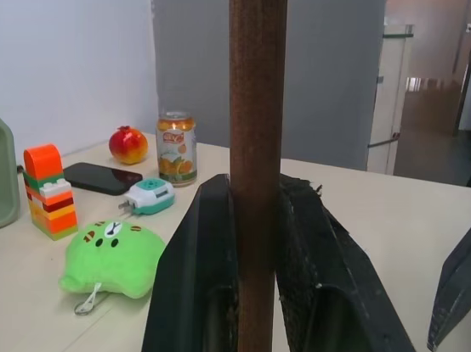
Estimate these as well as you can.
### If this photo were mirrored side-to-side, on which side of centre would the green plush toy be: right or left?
right

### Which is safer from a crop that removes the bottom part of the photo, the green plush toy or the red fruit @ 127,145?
the red fruit

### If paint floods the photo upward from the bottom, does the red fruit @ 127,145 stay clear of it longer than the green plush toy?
yes

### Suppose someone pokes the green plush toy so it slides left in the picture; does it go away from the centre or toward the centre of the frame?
away from the centre

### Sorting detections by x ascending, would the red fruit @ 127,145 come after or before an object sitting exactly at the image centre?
before

